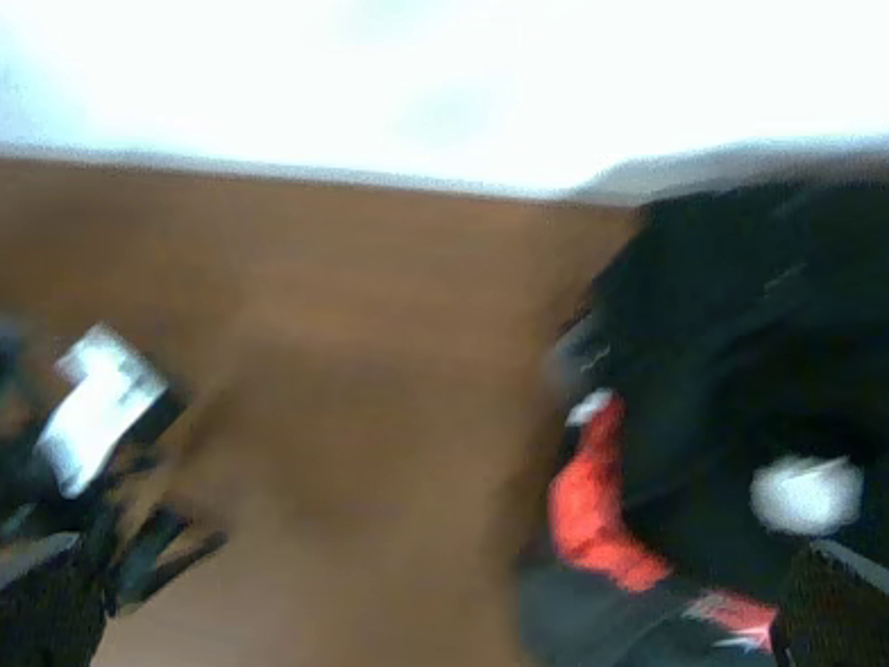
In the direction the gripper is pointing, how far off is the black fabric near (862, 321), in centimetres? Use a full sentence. Along the gripper's pointing direction, the black fabric near (862, 321) lies ahead of the fingertips by 22.5 cm.
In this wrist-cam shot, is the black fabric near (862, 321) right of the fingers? Yes
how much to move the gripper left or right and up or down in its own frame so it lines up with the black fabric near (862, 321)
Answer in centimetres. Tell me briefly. You'd move 18.8 cm right and 7.1 cm down.
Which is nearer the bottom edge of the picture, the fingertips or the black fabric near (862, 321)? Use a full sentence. The fingertips are nearer the bottom of the picture than the black fabric near (862, 321).
